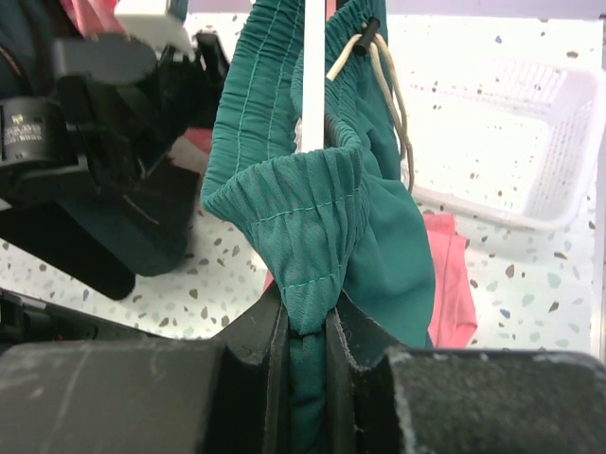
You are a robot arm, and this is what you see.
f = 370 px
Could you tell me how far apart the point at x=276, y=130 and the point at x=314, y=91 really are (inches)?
It comes to 1.2 inches.
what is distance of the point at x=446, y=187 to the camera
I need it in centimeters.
Roughly 60.8 centimeters.
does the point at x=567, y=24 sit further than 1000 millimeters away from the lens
No
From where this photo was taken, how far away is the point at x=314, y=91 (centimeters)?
The camera is 11.2 centimeters from the point at x=314, y=91.
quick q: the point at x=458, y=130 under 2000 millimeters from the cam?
Yes
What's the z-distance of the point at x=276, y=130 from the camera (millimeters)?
Maybe 139 millimeters.
